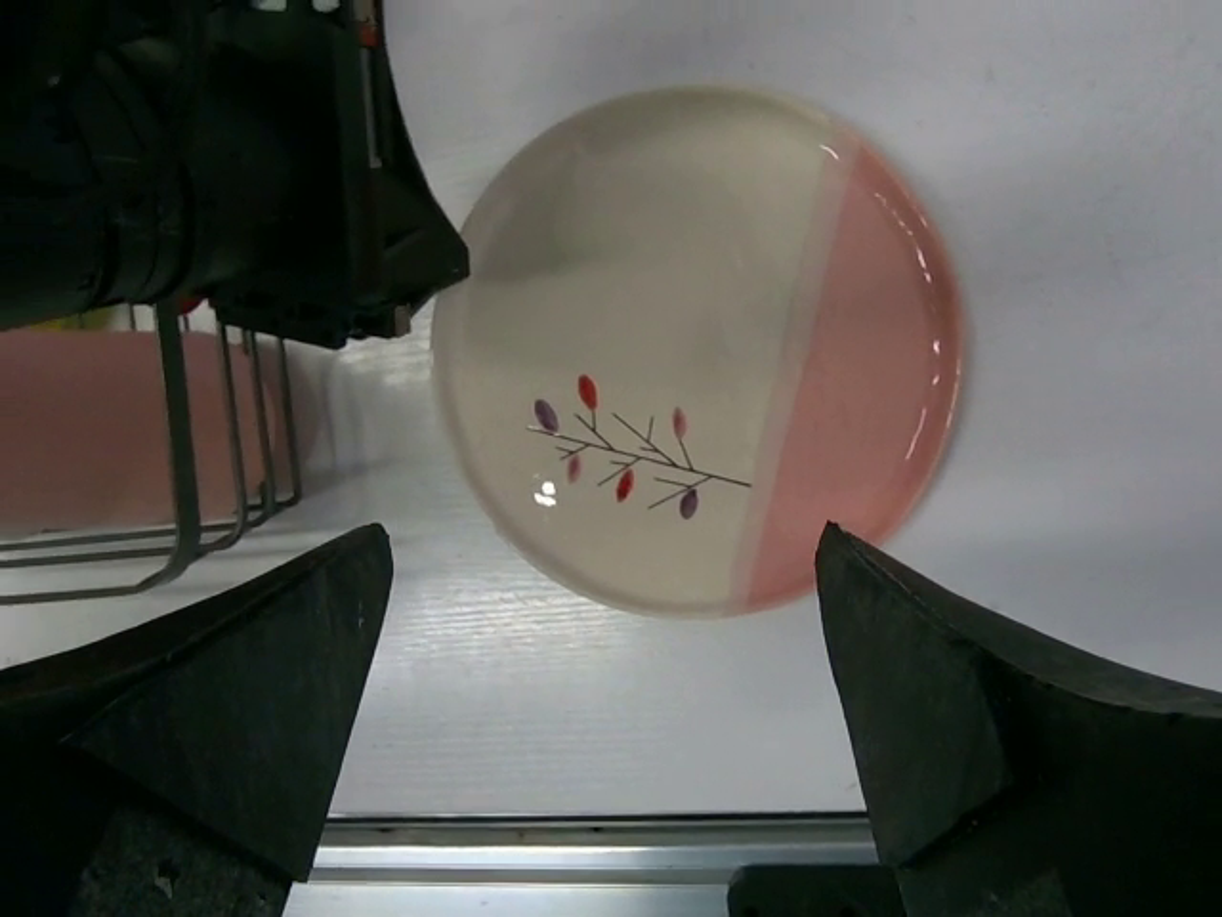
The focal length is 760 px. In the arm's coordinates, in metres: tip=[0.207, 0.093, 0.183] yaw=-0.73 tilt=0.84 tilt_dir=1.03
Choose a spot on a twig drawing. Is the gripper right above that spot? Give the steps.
Twig drawing: pixel (684, 478)
Spot straight below the gripper: (702, 474)
Error right in the image ≈ -0.008 m
Error up in the image ≈ -0.002 m
Image right, in the arm's axes = (cos(yaw), sin(yaw)) = (cos(-0.73), sin(-0.73)) = (0.745, -0.667)
Image up, in the arm's axes = (-sin(yaw), cos(yaw)) = (0.667, 0.745)
Move = error right × image right + error up × image up = -0.008 × (0.745, -0.667) + (-0.002) × (0.667, 0.745) = (-0.007, 0.004) m
Goal = tip + move = (0.207, 0.093) + (-0.007, 0.004) = (0.200, 0.097) m
Length of the move = √((-0.007)² + 0.004²) = 0.008 m
Lined up (within 0.02 m)? 0.008 < 0.02, so yes
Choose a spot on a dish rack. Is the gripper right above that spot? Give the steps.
Dish rack: pixel (180, 543)
Spot straight below the gripper: (702, 474)
Error right in the image ≈ -0.161 m
Error up in the image ≈ -0.017 m
Image right, in the arm's axes = (cos(yaw), sin(yaw)) = (cos(-0.73), sin(-0.73)) = (0.745, -0.667)
Image up, in the arm's axes = (-sin(yaw), cos(yaw)) = (0.667, 0.745)
Move = error right × image right + error up × image up = -0.161 × (0.745, -0.667) + (-0.017) × (0.667, 0.745) = (-0.131, 0.095) m
Goal = tip + move = (0.207, 0.093) + (-0.131, 0.095) = (0.076, 0.188) m
Length of the move = √((-0.131)² + 0.095²) = 0.162 m
Lined up (within 0.02 m)? 0.162 ≥ 0.02, so no
